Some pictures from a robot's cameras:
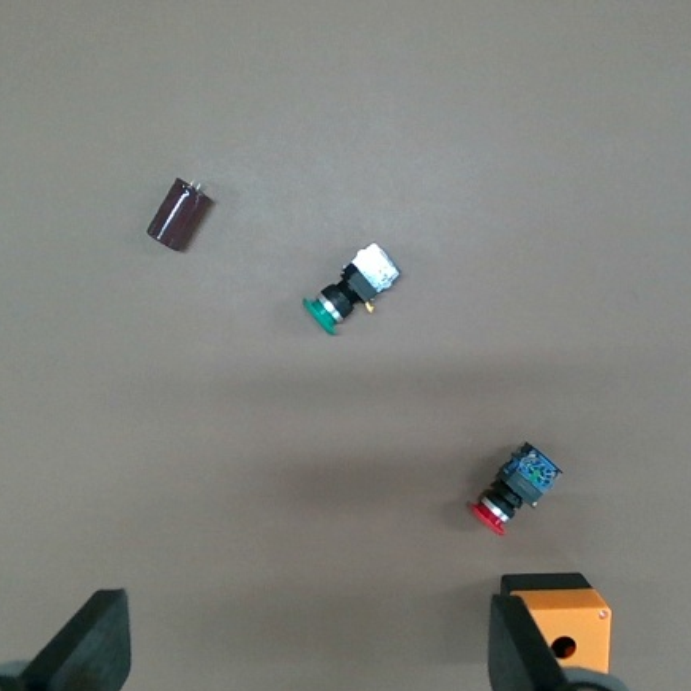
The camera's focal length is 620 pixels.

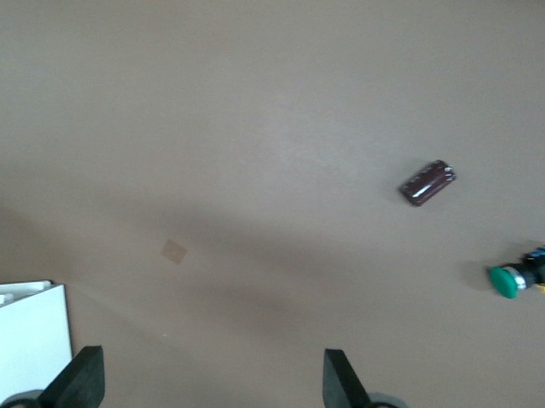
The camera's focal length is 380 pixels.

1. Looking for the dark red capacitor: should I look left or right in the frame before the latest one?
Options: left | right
left
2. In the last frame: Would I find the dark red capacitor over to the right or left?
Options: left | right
right
